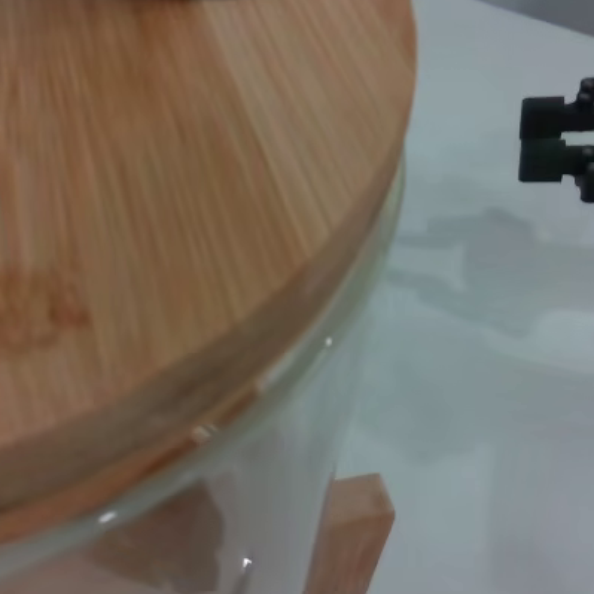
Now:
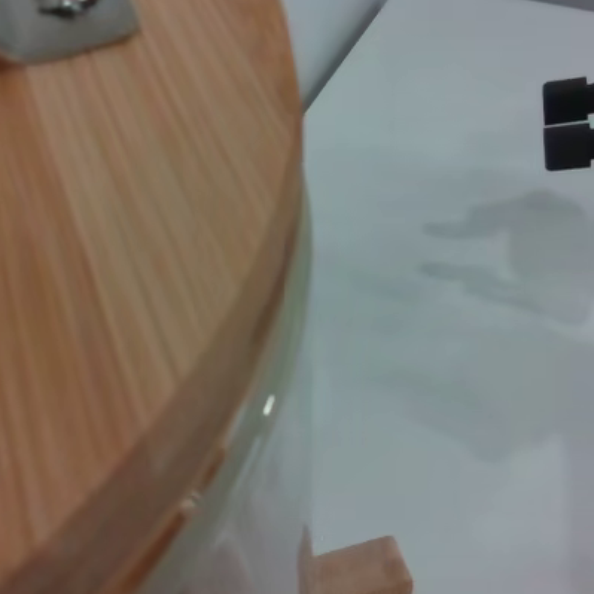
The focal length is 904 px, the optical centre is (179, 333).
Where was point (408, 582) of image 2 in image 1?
[391, 514]
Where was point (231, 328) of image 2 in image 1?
[365, 202]
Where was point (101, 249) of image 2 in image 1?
[269, 136]
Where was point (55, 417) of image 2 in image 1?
[243, 244]
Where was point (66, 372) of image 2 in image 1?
[249, 216]
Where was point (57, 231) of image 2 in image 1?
[235, 121]
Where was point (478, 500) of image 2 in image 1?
[447, 473]
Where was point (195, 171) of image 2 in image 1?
[339, 90]
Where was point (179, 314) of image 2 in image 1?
[330, 186]
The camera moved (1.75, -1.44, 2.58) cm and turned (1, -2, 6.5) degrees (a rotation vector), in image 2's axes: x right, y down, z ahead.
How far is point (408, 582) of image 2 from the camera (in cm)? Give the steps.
Match in image 1: (391, 514)
Lens distortion: small
Corrected for the turn = (391, 514) rotated by (-1, 2, -6.5) degrees = (446, 505)
Shift in y = 505 - 582 = -77 px
Pixels from centre = 505 - 333 = 172 px
Depth = (focal length · move down - pixels from centre · move ahead) / shift = (904 · (-1.44) - 172 · 2.58) / (-77) = (-1301.76 - 443.76) / (-77) = -1745.52 / (-77) = 22.7 cm
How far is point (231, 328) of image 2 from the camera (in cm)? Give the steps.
Match in image 1: (365, 202)
Lens distortion: small
Corrected for the turn = (365, 202) rotated by (-1, 2, -6.5) degrees = (382, 195)
Shift in x = 382 - 231 = 151 px
Pixels from centre = 382 - 179 = 203 px
Depth = (focal length · move right - pixels from centre · move ahead) / shift = (904 · 1.75 - 203 · 2.58) / 151 = (1582 - 523.74) / 151 = 1058.26 / 151 = 7.0 cm
